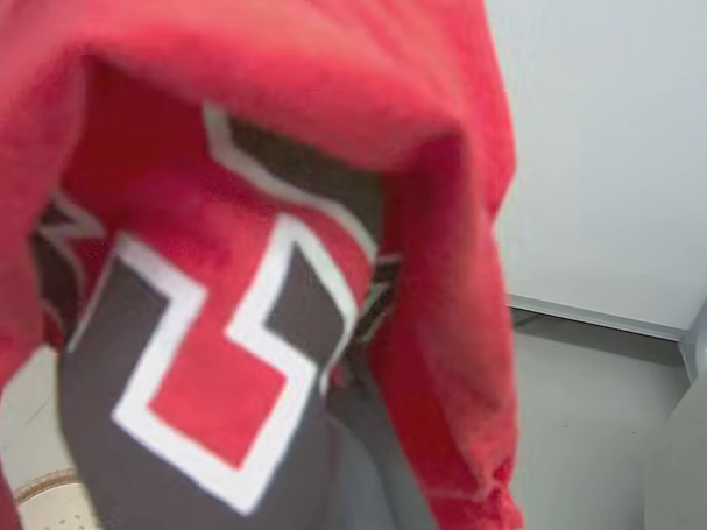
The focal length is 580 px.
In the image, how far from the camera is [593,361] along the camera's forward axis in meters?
0.783

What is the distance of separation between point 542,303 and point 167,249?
74.2cm

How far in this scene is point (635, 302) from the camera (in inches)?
28.45

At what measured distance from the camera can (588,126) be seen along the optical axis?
61.5 centimetres

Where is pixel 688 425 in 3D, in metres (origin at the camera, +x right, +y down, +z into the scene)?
(0.255, 0.123, 0.447)

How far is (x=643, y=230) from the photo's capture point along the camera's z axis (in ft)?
2.181

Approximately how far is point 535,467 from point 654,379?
23.5 centimetres

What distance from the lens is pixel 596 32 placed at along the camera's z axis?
1.843 ft

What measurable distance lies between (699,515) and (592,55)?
417mm

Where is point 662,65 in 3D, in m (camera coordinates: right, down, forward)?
(0.291, -0.189, 0.563)

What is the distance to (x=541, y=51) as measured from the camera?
58.5 centimetres

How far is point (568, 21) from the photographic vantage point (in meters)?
0.562

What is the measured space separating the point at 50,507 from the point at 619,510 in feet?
1.821

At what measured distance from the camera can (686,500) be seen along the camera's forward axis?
1.326ft

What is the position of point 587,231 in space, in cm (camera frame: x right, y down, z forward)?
(26.9, -3.9, 68.3)

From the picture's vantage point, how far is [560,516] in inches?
23.60
